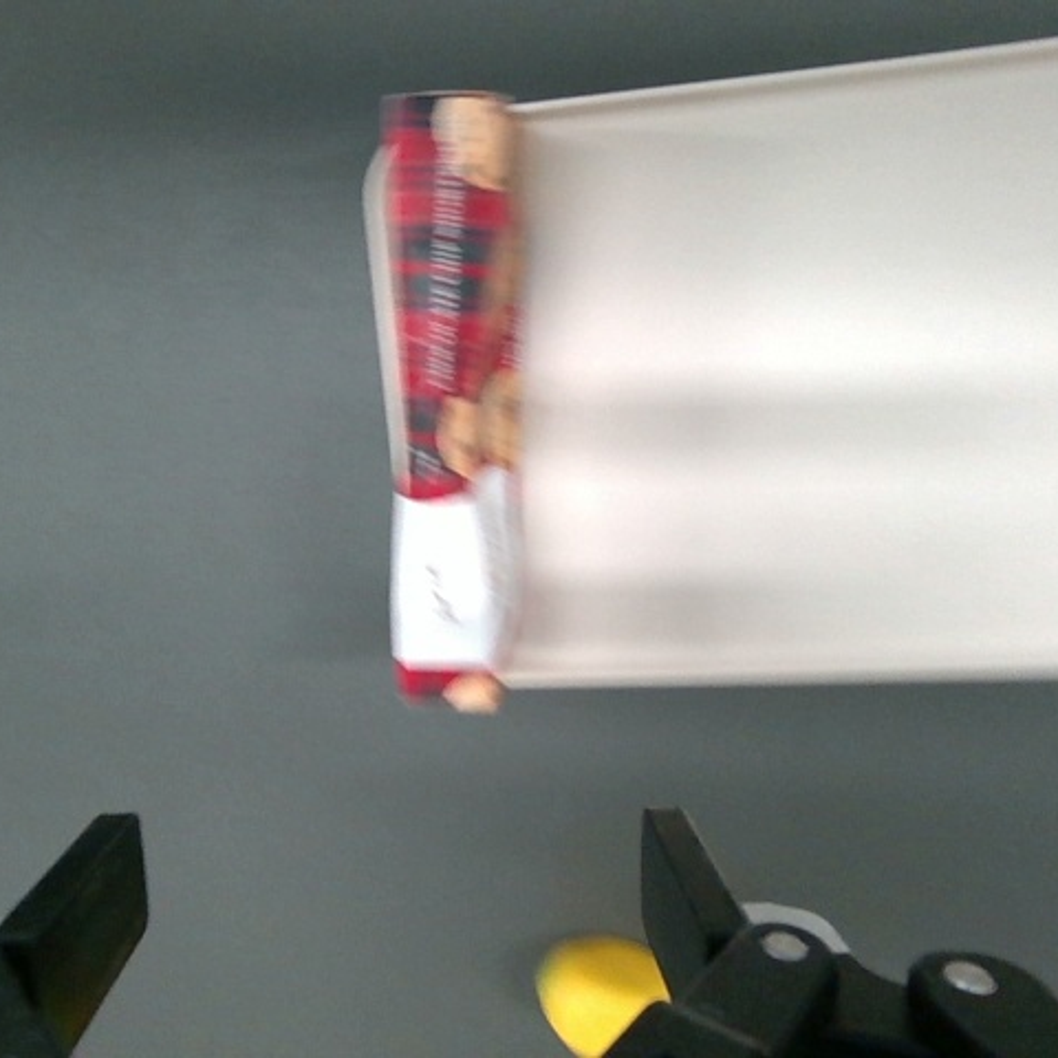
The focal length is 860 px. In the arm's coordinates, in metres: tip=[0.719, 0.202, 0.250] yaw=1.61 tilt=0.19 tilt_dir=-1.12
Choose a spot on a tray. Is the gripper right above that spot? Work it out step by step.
Tray: pixel (838, 378)
Going straight down, the gripper lands at: (502, 549)
Error right in the picture ≈ 0.139 m
Error up in the picture ≈ 0.070 m
Picture right, in the arm's axes = (cos(yaw), sin(yaw)) = (cos(1.61), sin(1.61)) = (-0.039, 0.999)
Picture up, in the arm's axes = (-sin(yaw), cos(yaw)) = (-0.999, -0.039)
Move = error right * picture right + error up * picture up = 0.139 * (-0.039, 0.999) + 0.070 * (-0.999, -0.039) = (-0.075, 0.136) m
New position = tip + move = (0.719, 0.202) + (-0.075, 0.136) = (0.644, 0.338) m
Distance to move = sqrt((-0.075)^2 + 0.136^2) = 0.155 m
Lined up (within 0.02 m)? 0.155 >= 0.02, so no
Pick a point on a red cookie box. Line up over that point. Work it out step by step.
Red cookie box: pixel (455, 395)
Going straight down, the gripper lands at: (502, 549)
Error right in the picture ≈ -0.016 m
Error up in the picture ≈ 0.066 m
Picture right, in the arm's axes = (cos(yaw), sin(yaw)) = (cos(1.61), sin(1.61)) = (-0.039, 0.999)
Picture up, in the arm's axes = (-sin(yaw), cos(yaw)) = (-0.999, -0.039)
Move = error right * picture right + error up * picture up = -0.016 * (-0.039, 0.999) + 0.066 * (-0.999, -0.039) = (-0.065, -0.019) m
New position = tip + move = (0.719, 0.202) + (-0.065, -0.019) = (0.654, 0.183) m
Distance to move = sqrt((-0.065)^2 + (-0.019)^2) = 0.068 m
Lined up to begin with (within 0.02 m)? 0.068 >= 0.02, so no
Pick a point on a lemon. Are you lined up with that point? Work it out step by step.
Lemon: pixel (602, 992)
Going straight down, the gripper lands at: (502, 549)
Error right in the picture ≈ 0.051 m
Error up in the picture ≈ -0.254 m
Picture right, in the arm's axes = (cos(yaw), sin(yaw)) = (cos(1.61), sin(1.61)) = (-0.039, 0.999)
Picture up, in the arm's axes = (-sin(yaw), cos(yaw)) = (-0.999, -0.039)
Move = error right * picture right + error up * picture up = 0.051 * (-0.039, 0.999) + (-0.254) * (-0.999, -0.039) = (0.252, 0.061) m
New position = tip + move = (0.719, 0.202) + (0.252, 0.061) = (0.971, 0.263) m
Distance to move = sqrt(0.252^2 + 0.061^2) = 0.259 m
Lined up (within 0.02 m)? 0.259 >= 0.02, so no
